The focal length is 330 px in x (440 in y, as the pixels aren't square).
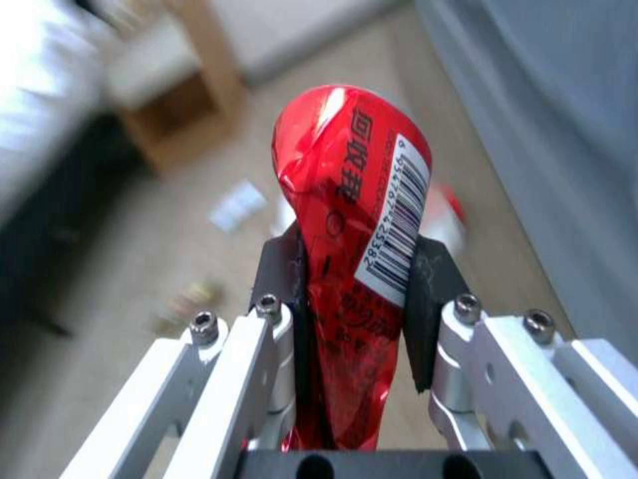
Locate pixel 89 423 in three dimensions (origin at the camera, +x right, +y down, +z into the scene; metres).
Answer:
(-0.576, 0.340, 0.789)

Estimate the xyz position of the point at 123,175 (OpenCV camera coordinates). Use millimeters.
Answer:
(-1022, -253, 1646)

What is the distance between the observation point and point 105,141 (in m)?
1.25

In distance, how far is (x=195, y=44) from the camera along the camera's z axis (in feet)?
3.83

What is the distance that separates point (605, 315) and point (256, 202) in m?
0.88

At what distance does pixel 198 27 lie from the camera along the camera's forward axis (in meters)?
1.21

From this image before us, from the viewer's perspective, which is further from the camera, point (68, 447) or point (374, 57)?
point (374, 57)

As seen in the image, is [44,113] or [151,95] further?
[151,95]

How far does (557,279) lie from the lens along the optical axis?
0.43 metres

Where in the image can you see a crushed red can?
(348, 219)

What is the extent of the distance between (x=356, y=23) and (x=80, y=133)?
1.17m

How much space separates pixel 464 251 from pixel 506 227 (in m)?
0.09

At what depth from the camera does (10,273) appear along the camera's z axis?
86.8 centimetres

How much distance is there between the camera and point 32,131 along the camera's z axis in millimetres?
952

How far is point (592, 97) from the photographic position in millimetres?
282

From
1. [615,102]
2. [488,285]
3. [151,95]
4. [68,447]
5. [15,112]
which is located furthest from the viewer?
[151,95]

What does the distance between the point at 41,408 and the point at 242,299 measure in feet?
2.11

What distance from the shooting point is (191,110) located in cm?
158.4
